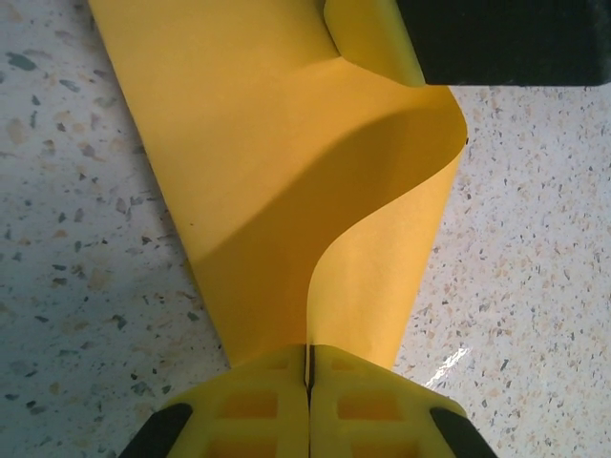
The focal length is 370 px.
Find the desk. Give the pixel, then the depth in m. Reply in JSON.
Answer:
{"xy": [76, 239], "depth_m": 0.085}

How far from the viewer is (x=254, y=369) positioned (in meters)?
0.075

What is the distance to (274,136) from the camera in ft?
0.333

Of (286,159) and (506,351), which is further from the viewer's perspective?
(506,351)

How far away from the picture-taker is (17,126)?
0.079 meters

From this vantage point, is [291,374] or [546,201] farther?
[546,201]

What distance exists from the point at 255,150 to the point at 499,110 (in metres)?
0.105

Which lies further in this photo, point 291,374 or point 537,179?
point 537,179

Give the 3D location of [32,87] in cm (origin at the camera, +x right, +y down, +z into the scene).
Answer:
(-5.9, -3.1, 8.0)

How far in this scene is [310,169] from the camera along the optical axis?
0.107m

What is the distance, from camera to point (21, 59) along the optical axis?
0.079m

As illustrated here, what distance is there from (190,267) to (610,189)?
205mm

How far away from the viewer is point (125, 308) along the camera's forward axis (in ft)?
0.293

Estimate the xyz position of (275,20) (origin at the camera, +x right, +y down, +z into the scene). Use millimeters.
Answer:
(-8, -56, 100)

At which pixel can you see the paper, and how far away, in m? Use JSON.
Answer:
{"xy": [258, 162], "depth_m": 0.100}

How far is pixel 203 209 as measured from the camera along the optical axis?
94 millimetres

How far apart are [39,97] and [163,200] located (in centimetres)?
3.4

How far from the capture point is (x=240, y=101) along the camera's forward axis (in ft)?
0.318
